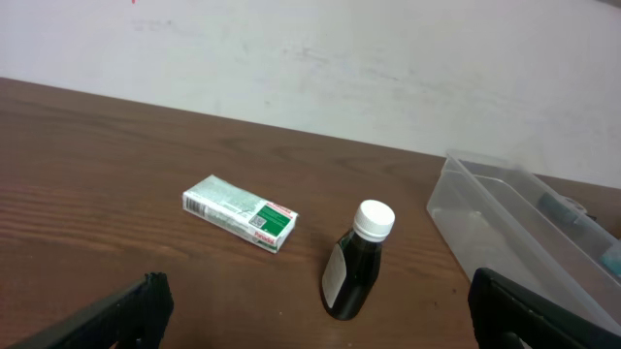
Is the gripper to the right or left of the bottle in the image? left
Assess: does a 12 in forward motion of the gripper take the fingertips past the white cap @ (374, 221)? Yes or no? yes
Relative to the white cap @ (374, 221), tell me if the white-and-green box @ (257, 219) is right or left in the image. left
